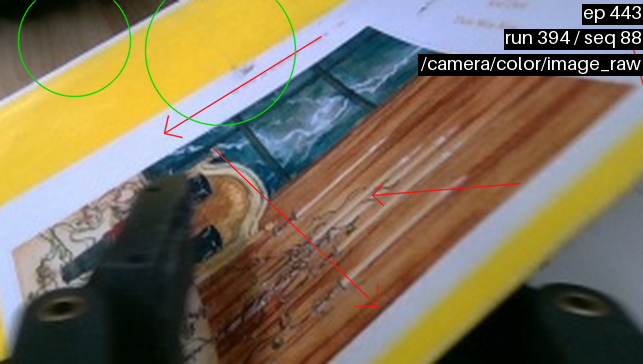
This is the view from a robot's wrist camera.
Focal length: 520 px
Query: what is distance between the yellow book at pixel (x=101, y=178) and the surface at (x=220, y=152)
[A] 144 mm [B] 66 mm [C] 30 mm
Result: C
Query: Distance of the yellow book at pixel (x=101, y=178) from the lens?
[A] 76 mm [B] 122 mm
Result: B
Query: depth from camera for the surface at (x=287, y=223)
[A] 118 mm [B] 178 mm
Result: A
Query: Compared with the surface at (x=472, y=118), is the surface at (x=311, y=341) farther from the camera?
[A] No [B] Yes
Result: A
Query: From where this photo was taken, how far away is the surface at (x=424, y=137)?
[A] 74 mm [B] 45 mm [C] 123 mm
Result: C
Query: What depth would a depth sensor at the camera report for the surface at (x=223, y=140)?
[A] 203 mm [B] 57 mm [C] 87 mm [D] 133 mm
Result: D
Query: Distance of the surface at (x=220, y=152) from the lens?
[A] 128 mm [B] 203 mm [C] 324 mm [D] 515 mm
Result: A
